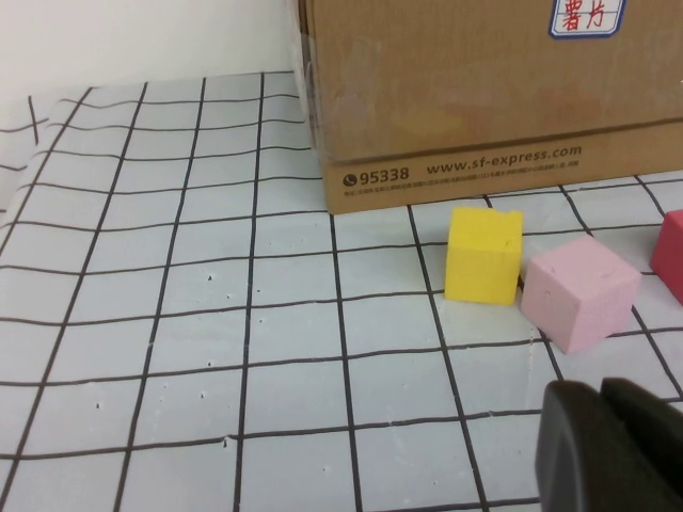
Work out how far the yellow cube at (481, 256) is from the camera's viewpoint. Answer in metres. 0.319 m.
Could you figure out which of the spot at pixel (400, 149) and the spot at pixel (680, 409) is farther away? The spot at pixel (400, 149).
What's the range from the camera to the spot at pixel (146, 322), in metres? 0.344 m.
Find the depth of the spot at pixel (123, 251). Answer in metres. 0.391 m.
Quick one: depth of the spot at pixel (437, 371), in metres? 0.306 m.
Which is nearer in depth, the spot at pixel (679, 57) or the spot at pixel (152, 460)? The spot at pixel (152, 460).
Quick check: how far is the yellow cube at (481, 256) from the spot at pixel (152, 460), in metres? 0.180 m.
